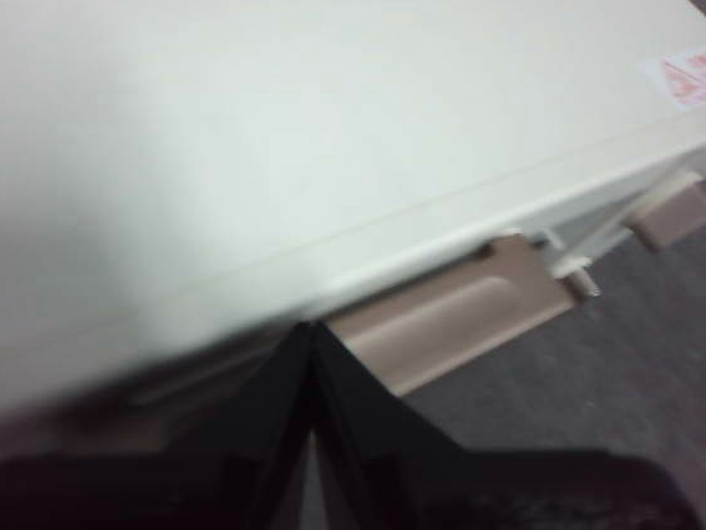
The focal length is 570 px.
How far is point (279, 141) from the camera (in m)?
0.15
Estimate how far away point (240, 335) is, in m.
0.12
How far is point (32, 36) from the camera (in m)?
0.15
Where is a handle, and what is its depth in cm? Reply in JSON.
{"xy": [454, 315], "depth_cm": 14.9}
